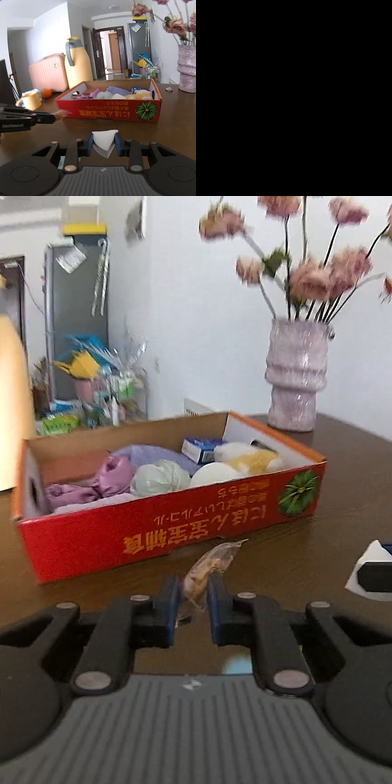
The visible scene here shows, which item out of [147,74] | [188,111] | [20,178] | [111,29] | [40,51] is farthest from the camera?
[111,29]

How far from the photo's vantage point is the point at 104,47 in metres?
4.780

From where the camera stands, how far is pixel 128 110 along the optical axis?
0.291 m

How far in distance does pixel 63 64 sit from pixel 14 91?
245.4 centimetres

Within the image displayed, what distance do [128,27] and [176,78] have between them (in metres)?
2.218

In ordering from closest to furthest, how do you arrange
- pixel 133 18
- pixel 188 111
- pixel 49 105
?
1. pixel 188 111
2. pixel 49 105
3. pixel 133 18

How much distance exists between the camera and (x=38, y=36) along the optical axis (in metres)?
2.782

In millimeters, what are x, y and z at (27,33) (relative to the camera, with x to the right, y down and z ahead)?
(-2438, -2290, 2820)

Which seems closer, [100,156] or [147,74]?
[100,156]

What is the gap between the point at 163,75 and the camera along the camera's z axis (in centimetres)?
159.6

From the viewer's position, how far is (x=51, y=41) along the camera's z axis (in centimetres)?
273.4

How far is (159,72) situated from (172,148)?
2042mm

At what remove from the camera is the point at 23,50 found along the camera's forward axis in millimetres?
3116

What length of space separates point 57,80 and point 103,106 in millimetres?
448

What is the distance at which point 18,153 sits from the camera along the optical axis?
23.0 centimetres

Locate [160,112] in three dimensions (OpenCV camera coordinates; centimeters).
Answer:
(20.2, 4.5, 32.0)

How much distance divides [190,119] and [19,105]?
0.728m

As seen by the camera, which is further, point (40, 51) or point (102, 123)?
point (40, 51)

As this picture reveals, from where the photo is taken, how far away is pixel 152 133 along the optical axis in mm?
246

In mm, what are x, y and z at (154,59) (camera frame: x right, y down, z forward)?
(1281, -916, 2256)

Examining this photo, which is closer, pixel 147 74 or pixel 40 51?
pixel 147 74

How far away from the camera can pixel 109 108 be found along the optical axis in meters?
0.309

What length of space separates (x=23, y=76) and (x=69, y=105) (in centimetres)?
430.6
